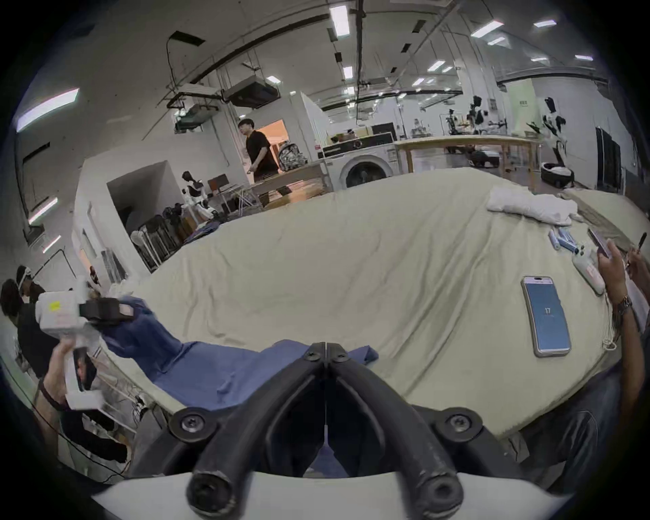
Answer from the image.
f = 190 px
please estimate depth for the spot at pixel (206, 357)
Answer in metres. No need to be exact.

About 0.29 m.

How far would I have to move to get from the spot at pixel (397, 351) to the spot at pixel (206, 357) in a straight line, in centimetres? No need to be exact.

About 34 cm.

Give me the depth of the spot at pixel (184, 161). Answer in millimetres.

About 4057 mm.

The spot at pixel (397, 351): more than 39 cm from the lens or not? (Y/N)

N.

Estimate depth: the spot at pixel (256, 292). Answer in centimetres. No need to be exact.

About 45 cm.

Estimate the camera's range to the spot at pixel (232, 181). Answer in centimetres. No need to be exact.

About 572 cm.

